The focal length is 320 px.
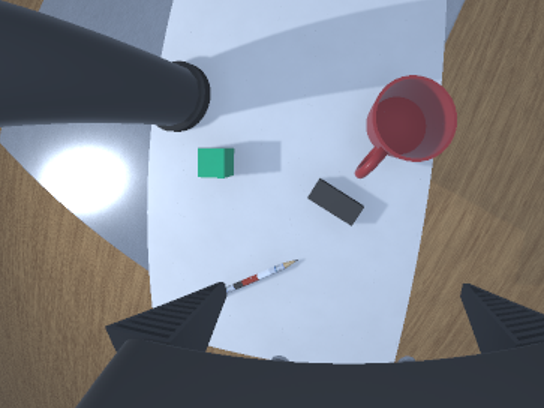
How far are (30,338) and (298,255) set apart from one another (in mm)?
2502

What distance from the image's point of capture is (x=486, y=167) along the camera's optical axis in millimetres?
958

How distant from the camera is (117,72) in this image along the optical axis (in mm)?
222

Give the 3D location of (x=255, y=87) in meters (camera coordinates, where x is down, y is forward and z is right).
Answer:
(-0.139, 0.375, -0.023)

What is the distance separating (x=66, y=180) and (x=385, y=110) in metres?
0.505

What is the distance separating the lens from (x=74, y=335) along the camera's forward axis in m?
1.624

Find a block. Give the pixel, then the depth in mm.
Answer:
[336,201], 361 mm

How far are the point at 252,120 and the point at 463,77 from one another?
0.935m

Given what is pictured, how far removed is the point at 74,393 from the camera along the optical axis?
1.799 meters

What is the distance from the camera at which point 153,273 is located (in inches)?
18.09

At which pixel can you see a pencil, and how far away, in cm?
(260,276), 40.8 cm

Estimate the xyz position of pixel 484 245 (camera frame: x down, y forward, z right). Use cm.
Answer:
(17.0, 100.7, 77.6)

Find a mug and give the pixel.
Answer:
(409, 122)

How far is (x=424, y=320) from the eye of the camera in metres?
1.113

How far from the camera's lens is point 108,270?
1.431m

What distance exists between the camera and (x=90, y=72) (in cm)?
19.2

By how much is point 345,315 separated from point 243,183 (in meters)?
0.214
